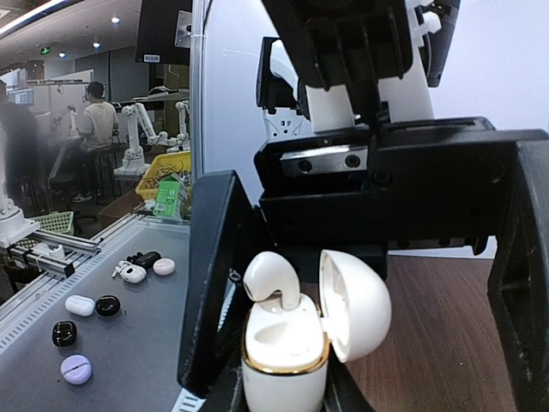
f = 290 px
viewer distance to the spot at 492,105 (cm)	58.6
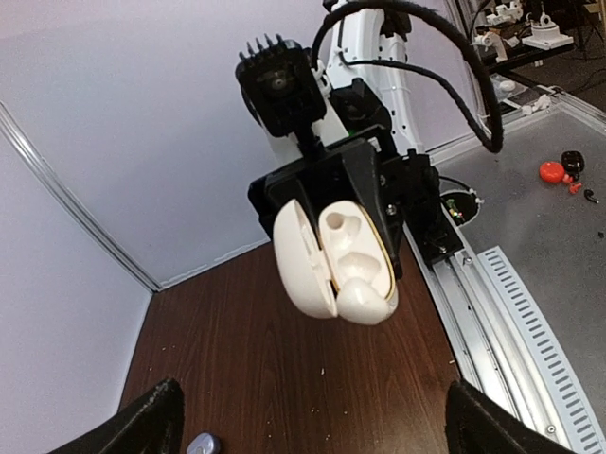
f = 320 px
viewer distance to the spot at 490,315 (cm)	37.0
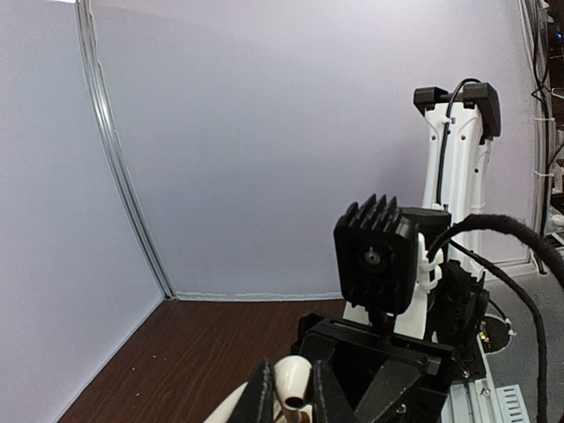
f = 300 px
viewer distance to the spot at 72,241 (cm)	58.1
